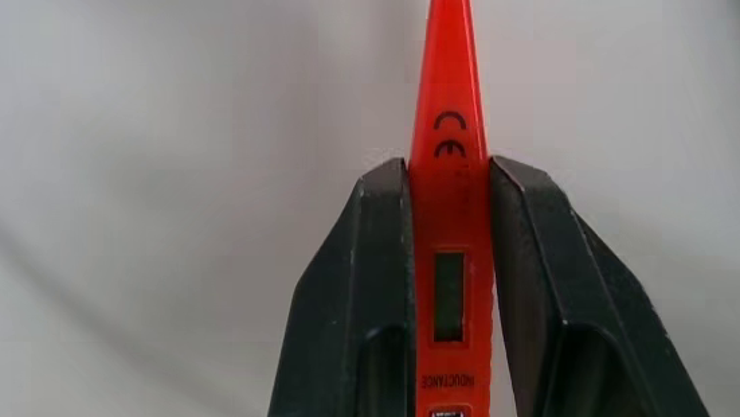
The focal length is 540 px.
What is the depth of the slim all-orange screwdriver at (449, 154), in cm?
9.1
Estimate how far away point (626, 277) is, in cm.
6.7
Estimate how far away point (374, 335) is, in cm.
6.1
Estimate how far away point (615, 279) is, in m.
0.066
